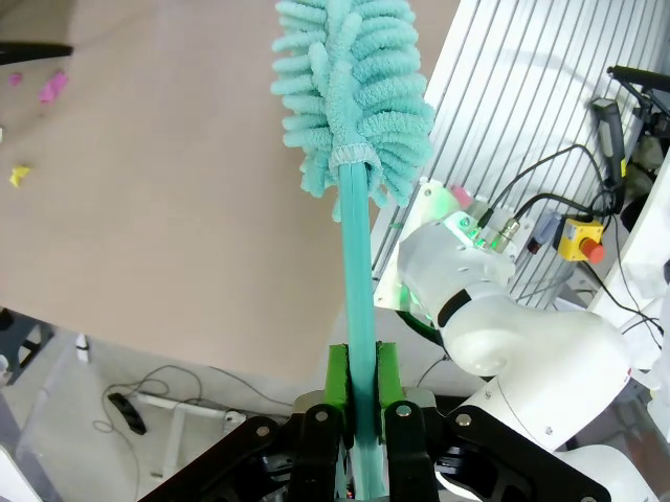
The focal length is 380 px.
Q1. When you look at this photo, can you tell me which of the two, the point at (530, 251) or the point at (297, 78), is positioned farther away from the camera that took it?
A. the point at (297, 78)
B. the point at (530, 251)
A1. B

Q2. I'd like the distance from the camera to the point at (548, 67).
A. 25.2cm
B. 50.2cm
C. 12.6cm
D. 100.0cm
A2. B

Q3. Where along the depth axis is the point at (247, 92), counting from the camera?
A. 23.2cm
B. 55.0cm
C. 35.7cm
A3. C

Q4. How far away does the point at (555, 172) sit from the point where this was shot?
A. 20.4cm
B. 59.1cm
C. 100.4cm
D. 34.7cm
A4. B

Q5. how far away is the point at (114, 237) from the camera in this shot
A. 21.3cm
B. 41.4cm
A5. B

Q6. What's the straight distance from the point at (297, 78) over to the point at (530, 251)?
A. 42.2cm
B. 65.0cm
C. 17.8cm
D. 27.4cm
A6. B

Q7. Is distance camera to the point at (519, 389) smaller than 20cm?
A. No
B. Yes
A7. A

